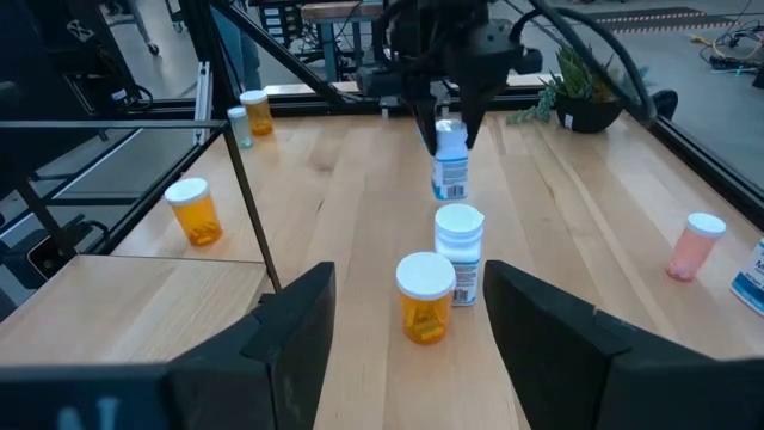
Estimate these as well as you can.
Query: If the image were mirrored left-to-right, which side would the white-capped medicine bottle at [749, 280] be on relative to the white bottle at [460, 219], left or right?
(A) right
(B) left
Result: (B)
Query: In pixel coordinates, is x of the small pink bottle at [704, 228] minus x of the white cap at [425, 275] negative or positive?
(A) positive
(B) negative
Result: (A)
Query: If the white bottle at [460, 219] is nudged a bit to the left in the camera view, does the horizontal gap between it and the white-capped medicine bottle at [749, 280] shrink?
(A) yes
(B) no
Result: (B)
